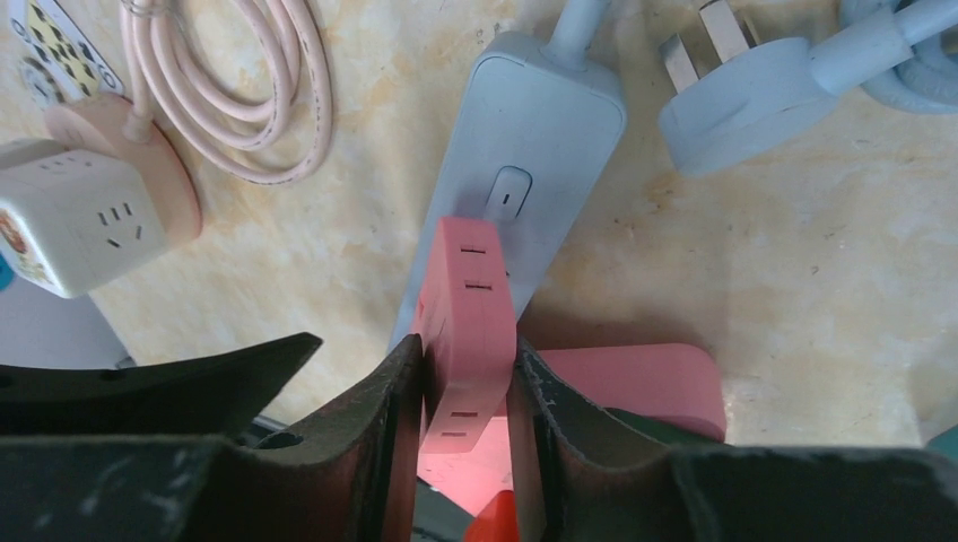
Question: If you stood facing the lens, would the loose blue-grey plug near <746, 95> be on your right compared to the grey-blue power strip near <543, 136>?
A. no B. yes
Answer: A. no

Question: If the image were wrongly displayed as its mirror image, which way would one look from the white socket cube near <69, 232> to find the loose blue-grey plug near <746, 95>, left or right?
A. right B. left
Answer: B. left

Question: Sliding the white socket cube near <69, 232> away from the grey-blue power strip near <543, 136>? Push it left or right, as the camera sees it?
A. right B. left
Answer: B. left

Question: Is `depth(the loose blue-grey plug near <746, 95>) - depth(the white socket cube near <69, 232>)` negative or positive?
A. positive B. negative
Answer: B. negative

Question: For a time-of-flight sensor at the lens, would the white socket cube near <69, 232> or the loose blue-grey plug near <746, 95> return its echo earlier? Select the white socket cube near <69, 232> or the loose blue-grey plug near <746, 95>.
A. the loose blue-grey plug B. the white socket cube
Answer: A. the loose blue-grey plug

